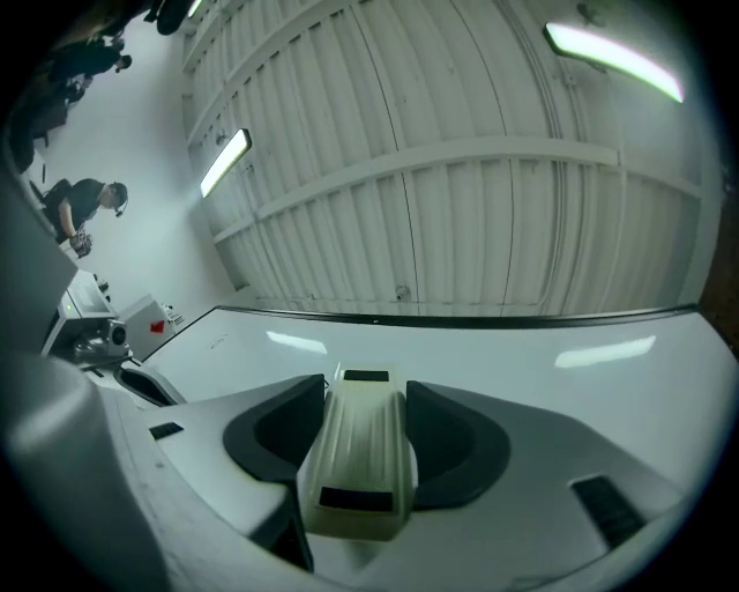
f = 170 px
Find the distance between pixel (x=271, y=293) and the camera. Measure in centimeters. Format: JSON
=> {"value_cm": 237.2}
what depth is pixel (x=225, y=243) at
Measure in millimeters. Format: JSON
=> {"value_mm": 2261}
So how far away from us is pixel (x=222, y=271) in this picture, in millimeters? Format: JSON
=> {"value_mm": 2265}
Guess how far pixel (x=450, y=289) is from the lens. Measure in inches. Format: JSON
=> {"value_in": 52.5}
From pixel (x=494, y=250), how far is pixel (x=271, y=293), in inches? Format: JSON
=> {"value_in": 105.3}
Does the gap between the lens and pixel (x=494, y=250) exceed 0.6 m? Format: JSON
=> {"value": true}
